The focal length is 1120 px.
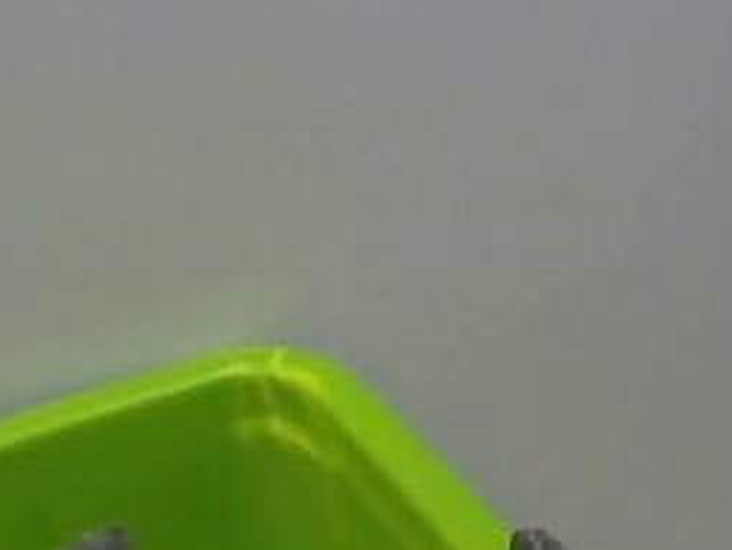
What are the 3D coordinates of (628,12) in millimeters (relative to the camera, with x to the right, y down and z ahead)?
(93, -92, 409)

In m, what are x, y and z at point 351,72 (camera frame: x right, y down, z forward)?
(-0.005, -0.067, 0.386)

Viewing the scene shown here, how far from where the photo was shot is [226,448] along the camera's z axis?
403mm

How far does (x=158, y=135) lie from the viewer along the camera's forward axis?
0.374 metres

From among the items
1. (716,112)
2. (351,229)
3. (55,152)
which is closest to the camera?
(55,152)

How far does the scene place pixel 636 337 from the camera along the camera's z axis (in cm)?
46.8

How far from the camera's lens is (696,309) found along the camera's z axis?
0.471 m

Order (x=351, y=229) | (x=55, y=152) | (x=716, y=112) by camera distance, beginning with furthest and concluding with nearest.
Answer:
(x=716, y=112)
(x=351, y=229)
(x=55, y=152)

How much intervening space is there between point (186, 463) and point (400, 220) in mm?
117

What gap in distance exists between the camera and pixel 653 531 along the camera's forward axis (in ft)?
1.703

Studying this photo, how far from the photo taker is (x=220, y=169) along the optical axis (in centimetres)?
38.5

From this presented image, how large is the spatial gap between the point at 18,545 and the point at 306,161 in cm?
16.8

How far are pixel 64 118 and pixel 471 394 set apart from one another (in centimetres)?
19.3

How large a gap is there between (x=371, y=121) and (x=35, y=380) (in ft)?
0.489

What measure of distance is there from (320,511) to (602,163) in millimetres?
169

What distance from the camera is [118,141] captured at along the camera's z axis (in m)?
0.371

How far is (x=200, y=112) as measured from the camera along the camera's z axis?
376 mm

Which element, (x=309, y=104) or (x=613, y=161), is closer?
(x=309, y=104)

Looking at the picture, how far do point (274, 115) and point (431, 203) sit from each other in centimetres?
6.9

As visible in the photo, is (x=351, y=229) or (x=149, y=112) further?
(x=351, y=229)

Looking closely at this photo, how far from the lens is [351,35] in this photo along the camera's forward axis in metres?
0.381

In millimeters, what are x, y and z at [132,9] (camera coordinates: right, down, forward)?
(-72, -81, 356)

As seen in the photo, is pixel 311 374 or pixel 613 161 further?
pixel 613 161
